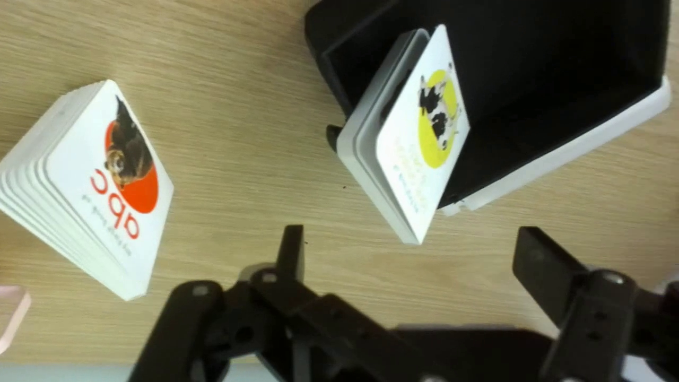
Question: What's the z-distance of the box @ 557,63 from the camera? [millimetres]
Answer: Depth: 278 millimetres.

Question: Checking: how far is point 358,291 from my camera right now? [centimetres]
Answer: It's roughly 41.7 centimetres from the lens.

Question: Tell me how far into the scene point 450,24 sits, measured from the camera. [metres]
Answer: 0.250 metres.

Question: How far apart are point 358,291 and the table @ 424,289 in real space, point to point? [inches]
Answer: Estimated: 3.0 inches.

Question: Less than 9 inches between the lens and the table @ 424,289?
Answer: nope

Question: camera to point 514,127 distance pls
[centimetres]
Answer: Around 27.7 centimetres.

